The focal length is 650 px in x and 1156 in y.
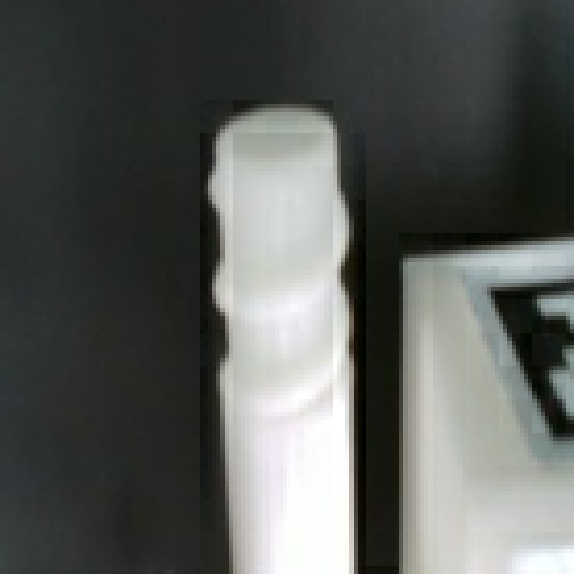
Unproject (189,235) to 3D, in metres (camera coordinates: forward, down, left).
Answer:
(0.108, -0.005, 0.016)

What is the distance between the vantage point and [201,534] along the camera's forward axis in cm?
12.1

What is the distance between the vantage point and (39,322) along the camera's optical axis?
11.0 centimetres

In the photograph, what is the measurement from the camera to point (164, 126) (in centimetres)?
10.4

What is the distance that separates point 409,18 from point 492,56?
1.4cm

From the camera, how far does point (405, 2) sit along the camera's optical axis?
10.2 centimetres

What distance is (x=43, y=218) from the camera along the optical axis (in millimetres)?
106

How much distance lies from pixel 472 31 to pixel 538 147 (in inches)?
0.64

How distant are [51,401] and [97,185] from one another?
0.95 inches

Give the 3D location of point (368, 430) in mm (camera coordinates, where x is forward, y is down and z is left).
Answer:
(118, 14, -15)

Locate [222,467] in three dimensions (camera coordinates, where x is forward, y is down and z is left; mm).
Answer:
(119, 18, 12)

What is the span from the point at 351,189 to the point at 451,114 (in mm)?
17

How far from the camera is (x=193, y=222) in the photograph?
0.354 ft

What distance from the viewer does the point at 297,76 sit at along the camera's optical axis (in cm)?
10.3

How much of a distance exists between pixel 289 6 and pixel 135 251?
0.111ft

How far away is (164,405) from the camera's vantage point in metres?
0.115

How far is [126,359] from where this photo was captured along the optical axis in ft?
0.368
